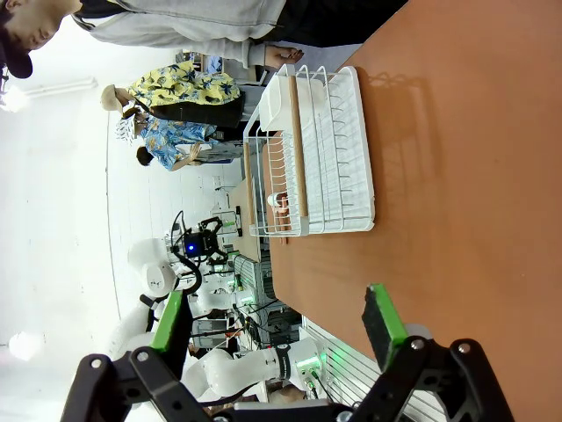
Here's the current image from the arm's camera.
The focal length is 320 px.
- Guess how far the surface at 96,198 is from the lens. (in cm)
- 348.0 centimetres
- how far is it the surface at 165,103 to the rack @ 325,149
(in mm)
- 1256 millimetres
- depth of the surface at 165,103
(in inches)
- 64.4 inches
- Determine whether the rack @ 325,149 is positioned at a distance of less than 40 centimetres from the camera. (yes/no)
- no
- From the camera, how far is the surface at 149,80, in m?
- 1.521 metres
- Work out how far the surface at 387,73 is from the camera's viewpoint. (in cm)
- 49.0 centimetres
